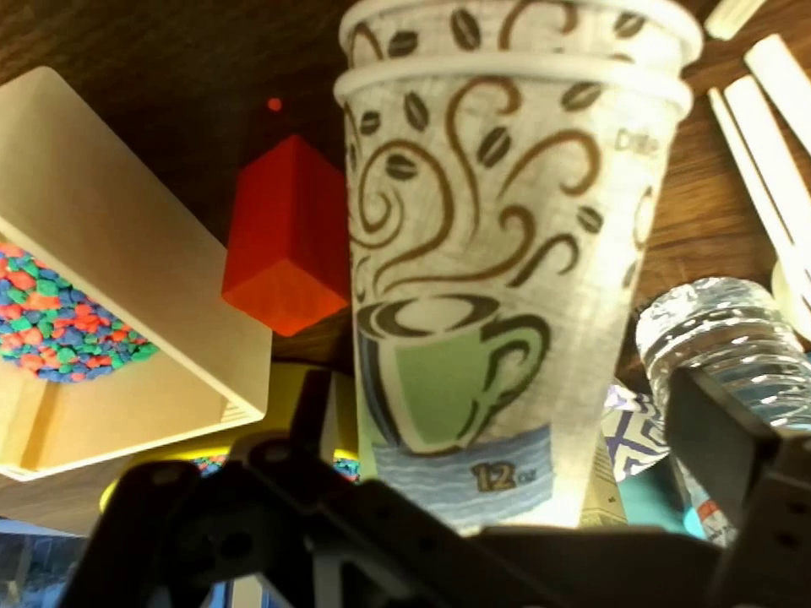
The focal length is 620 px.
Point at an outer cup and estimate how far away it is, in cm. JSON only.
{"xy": [509, 142], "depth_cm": 11.0}
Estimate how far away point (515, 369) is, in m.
0.126
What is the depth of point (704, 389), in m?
0.142
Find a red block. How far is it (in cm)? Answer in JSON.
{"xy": [288, 247], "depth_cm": 17.5}
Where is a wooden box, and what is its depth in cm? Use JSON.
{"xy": [14, 170], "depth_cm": 16.3}
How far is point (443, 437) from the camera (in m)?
0.134
